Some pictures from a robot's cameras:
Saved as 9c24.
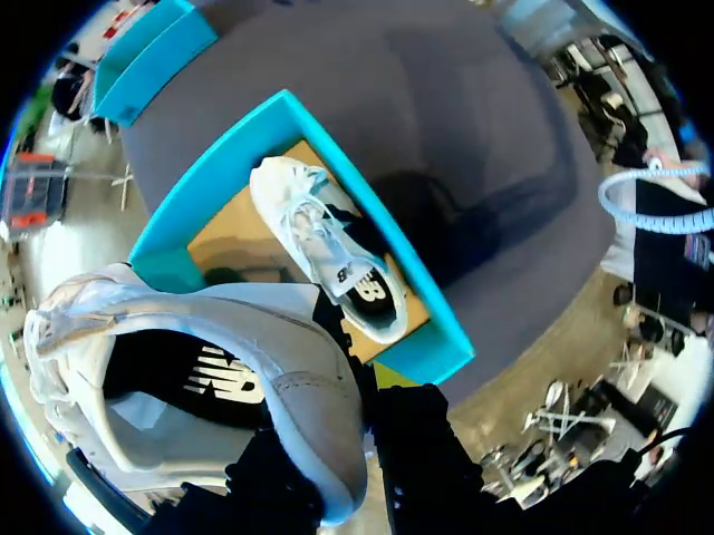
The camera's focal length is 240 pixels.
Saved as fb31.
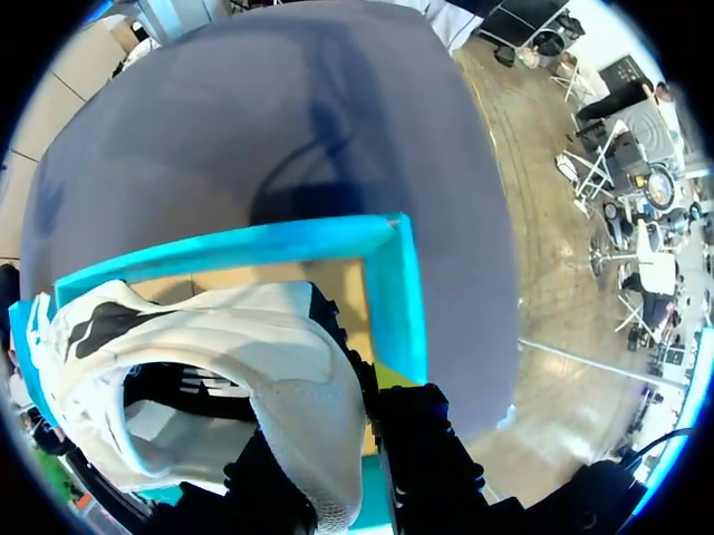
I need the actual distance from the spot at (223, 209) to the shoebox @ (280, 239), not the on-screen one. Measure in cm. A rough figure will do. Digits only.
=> 17
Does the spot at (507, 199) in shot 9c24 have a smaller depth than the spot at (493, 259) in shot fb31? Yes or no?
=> no
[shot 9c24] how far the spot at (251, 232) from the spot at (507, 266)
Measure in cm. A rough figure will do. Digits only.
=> 45
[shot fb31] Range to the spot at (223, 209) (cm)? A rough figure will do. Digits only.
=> 25
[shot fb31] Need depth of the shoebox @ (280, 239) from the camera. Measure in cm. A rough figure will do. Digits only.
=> 14
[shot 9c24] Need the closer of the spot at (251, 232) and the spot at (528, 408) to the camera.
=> spot at (251, 232)
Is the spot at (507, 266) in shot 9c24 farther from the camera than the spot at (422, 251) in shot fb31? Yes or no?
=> yes
